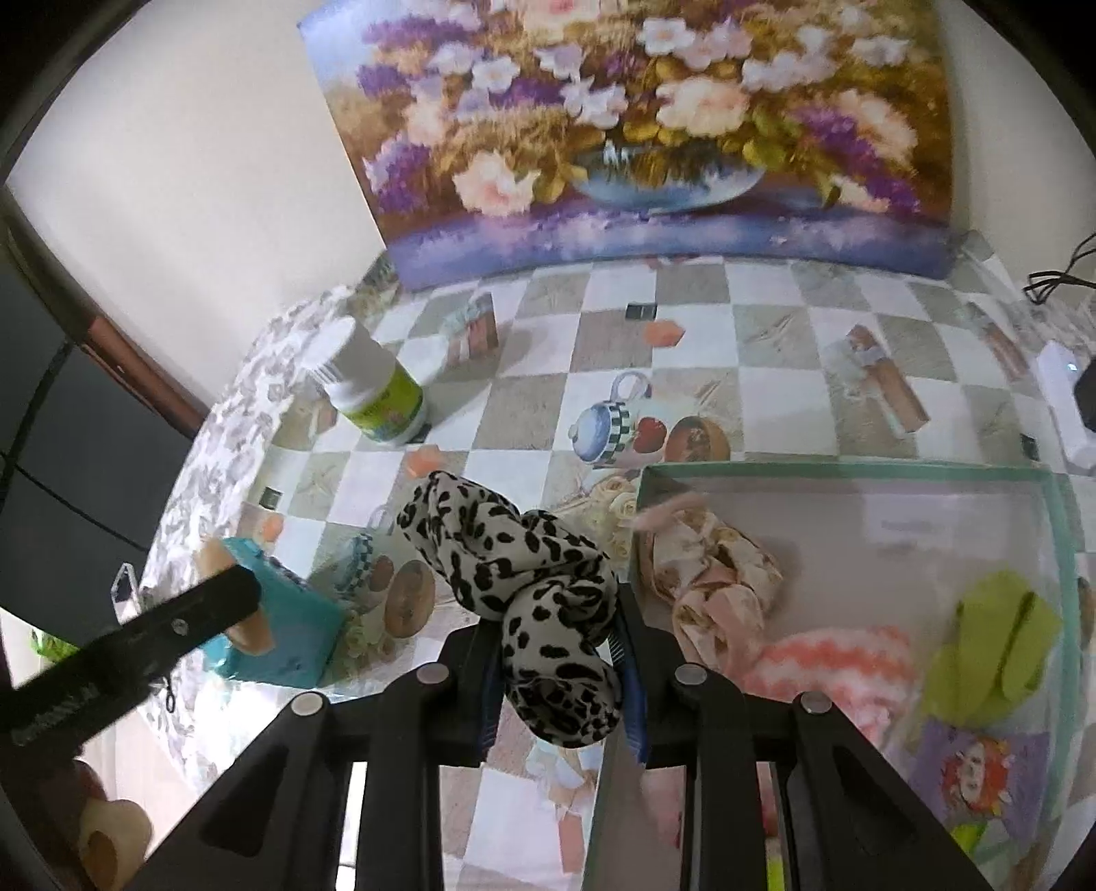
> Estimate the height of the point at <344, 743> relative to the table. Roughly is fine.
16 cm
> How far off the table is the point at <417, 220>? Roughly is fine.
8 cm
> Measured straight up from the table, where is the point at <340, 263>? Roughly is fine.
3 cm
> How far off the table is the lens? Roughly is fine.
22 cm
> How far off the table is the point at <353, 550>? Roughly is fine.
0 cm
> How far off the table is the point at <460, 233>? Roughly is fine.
5 cm
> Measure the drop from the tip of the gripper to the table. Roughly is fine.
10 cm
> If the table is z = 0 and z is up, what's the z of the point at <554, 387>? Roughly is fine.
0 cm
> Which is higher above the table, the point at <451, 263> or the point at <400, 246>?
the point at <400, 246>
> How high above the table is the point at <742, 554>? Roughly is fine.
3 cm
